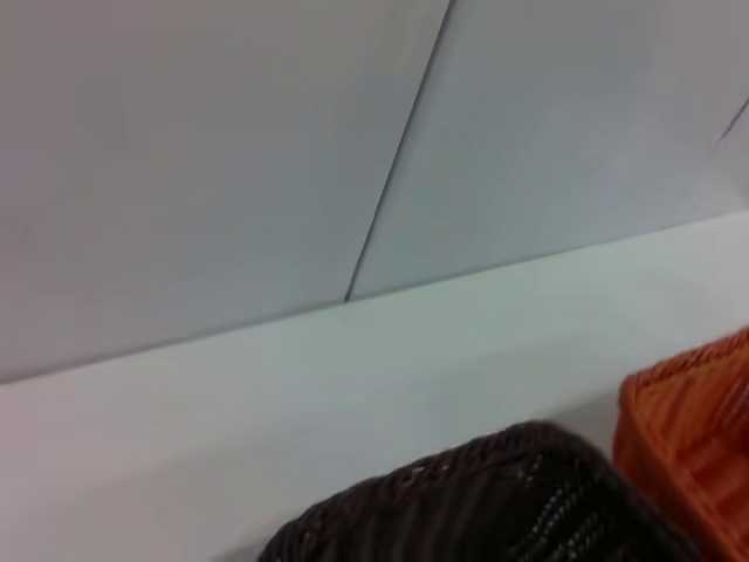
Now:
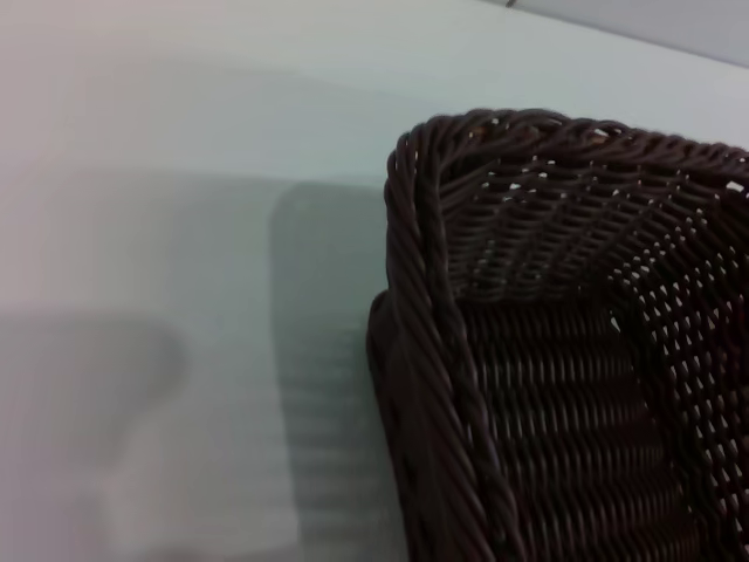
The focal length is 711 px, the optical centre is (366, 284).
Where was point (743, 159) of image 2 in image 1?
[537, 430]
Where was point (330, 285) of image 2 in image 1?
out of view
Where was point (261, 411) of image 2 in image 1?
out of view
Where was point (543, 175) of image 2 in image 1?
[386, 519]
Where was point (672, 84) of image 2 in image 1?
[499, 308]
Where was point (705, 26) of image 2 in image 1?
[508, 251]
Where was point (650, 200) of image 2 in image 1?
[483, 486]
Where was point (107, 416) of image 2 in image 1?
out of view
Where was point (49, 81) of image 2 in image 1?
out of view
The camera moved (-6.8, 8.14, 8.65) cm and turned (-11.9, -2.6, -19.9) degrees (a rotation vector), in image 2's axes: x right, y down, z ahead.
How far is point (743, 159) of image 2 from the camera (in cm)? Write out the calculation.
Same point in image 1: (537, 430)
Lens distortion: small
Without the rotation = (537, 430) rotated by (11.9, 2.6, 19.9) degrees = (532, 338)
Shift in x = 532 - 743 = -211 px
Pixels from centre = 532 - 366 = 166 px
Depth = (focal length · move right - pixels from centre · move ahead) / shift = (711 · (-6.8) - 166 · 8.65) / (-211) = (-4834.8 - 1435.9) / (-211) = -6270.7 / (-211) = 29.7 cm
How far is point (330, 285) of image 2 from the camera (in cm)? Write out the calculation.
Same point in image 1: out of view, so can't triangulate
Estimated depth ≈ 30.2 cm
